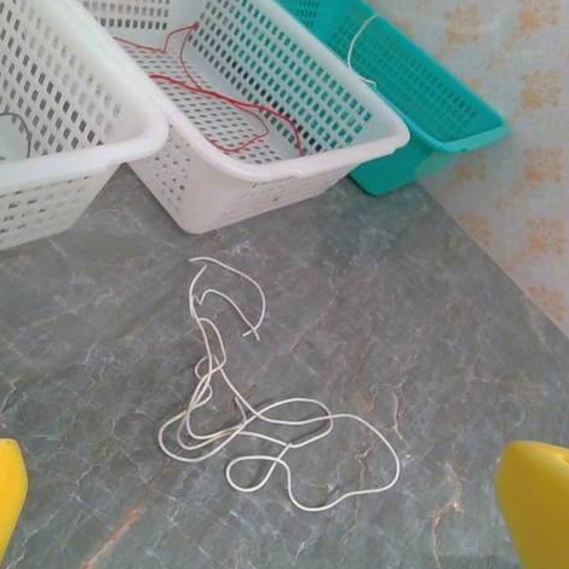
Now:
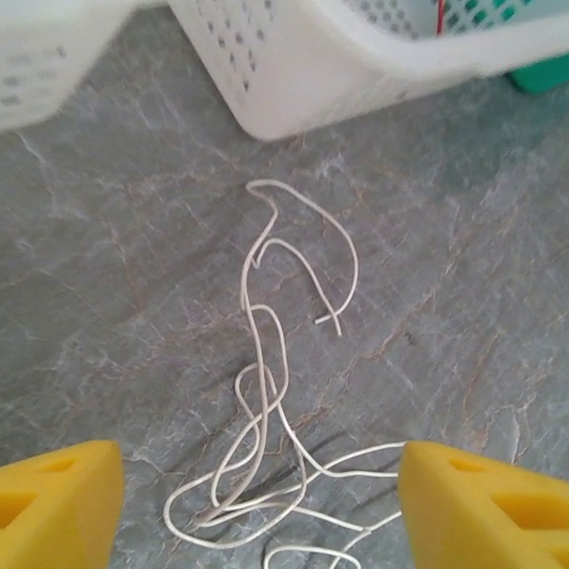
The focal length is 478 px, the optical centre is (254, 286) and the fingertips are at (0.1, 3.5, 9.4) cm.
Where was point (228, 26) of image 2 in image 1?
[167, 173]
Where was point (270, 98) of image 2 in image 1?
[194, 209]
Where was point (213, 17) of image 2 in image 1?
[158, 170]
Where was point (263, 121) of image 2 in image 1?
[193, 223]
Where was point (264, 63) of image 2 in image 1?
[189, 190]
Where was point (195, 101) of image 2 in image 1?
[151, 216]
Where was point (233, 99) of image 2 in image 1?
[174, 213]
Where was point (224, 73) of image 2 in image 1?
[167, 199]
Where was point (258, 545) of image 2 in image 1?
[222, 462]
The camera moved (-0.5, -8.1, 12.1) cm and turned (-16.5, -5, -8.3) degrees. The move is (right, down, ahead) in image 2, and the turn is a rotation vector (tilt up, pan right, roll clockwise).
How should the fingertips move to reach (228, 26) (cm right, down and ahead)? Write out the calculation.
In image 1: (167, 173)
Lens distortion: small, but there's too little parallax to triangulate reliably
Estimated depth ≈ 19.8 cm
Right of the camera = (x − centre x) × depth ÷ focal length = (228 − 254) × 19.8 ÷ 478 = -1.1 cm
Down from the camera = (y − centre y) × depth ÷ focal length = (26 − 286) × 19.8 ÷ 478 = -10.8 cm
From the fingertips = (right, down, depth) − fingertips = (-1.1, -10.8, 19.8) − (0.1, 3.5, 9.4) = (-1.2, -14.3, 10.4) cm
Is that point where the fingertips would close? no
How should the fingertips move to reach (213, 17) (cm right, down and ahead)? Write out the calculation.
In image 1: (158, 170)
Lens distortion: small, but there's too little parallax to triangulate reliably
Estimated depth ≈ 20.3 cm
Right of the camera ≈ -1.7 cm
Down from the camera ≈ -11.6 cm
From the fingertips = (right, down, depth) − fingertips = (-1.7, -11.6, 20.3) − (0.1, 3.5, 9.4) = (-1.8, -15.1, 10.9) cm
Is that point where the fingertips would close? no
